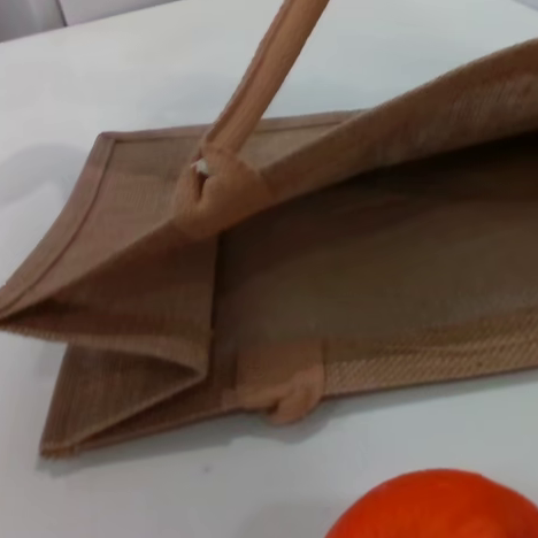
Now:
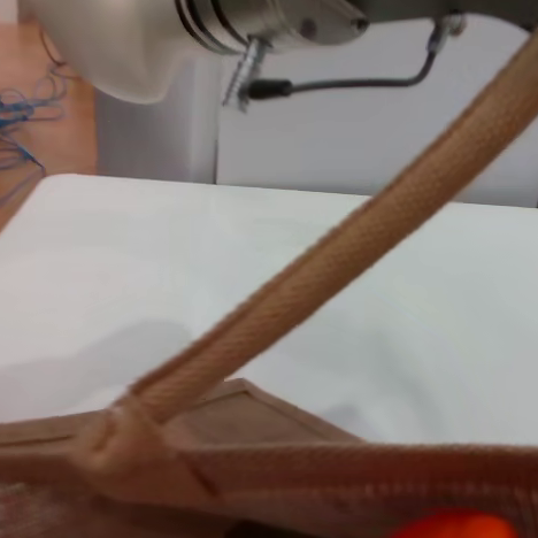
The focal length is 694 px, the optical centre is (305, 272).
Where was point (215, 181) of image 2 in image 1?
[65, 22]
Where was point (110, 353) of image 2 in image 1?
[17, 173]
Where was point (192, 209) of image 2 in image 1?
[52, 51]
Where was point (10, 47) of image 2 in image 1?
out of view
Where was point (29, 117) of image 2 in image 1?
out of view
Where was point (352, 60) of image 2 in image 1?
out of view
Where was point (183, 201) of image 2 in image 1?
[41, 47]
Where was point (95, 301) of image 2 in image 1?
out of view
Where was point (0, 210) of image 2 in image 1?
out of view
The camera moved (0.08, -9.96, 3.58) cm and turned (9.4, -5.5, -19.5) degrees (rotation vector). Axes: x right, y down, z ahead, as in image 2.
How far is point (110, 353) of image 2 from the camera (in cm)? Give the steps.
Match in image 1: (17, 173)
Lens distortion: small
Corrected for the turn = (17, 173) rotated by (-9.4, 5.5, 19.5) degrees = (124, 212)
Disparity in y = 212 − 353 = -141 px
Pixels from centre = 212 − 272 = -60 px
Depth = (focal length × move down − pixels from centre × move ahead) / disparity = (694 × (-9.96) − (-60) × 3.58) / (-141) = (-6912.24 − (-214.8)) / (-141) = -6697.44 / (-141) = 47.5 cm
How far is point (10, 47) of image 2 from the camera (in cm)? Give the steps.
Match in image 1: out of view, so can't triangulate
Depth by eye ≈ 361.9 cm
